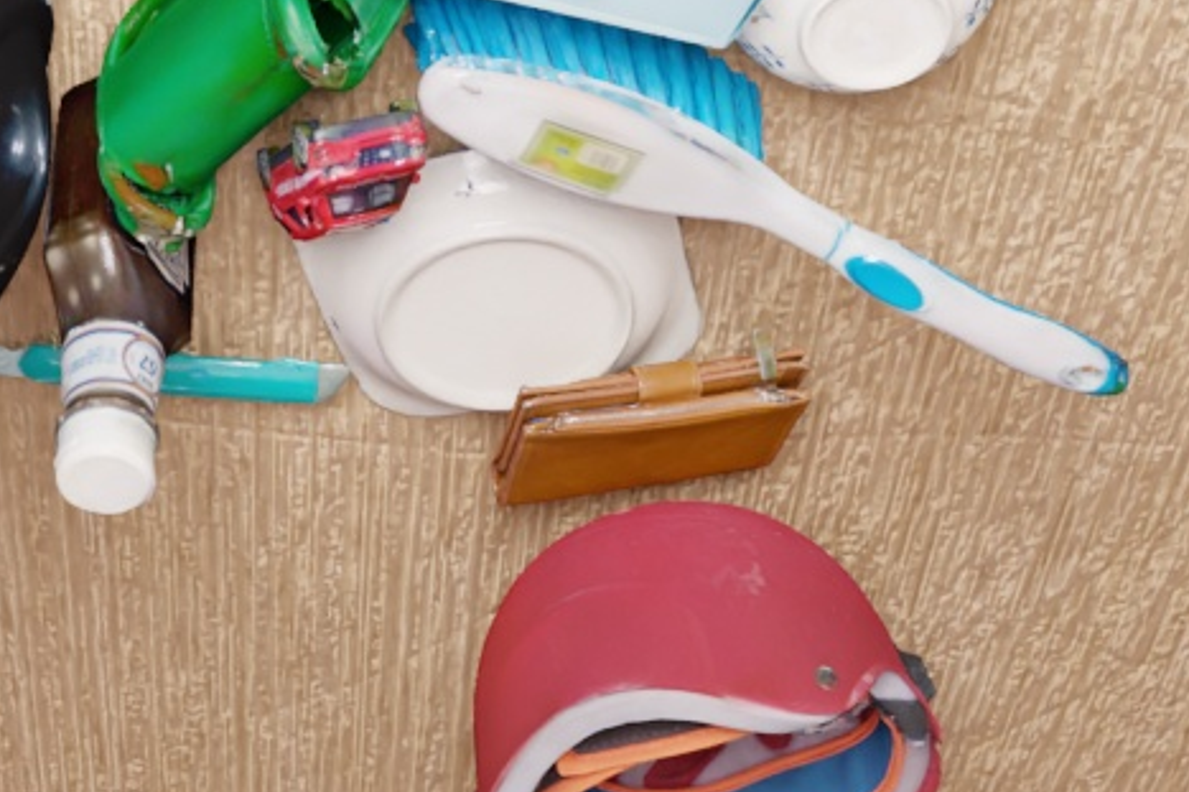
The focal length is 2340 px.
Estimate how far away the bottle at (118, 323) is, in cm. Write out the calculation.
Endpoints: (93, 81), (93, 514)
Actual size: about 16.8 cm
Size in the image = 514 - 81 = 433 px
Depth = focal length * actual size / size in the image = 2340 * 16.8 / 433 = 90.8 cm
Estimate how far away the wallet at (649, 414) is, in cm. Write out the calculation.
Endpoints: (494, 455), (809, 398)
Actual size: about 14.2 cm
Size in the image = sqrt((809 - 494)^2 + (455 - 398)^2) = 320 px
Depth = focal length * actual size / size in the image = 2340 * 14.2 / 320 = 103.8 cm
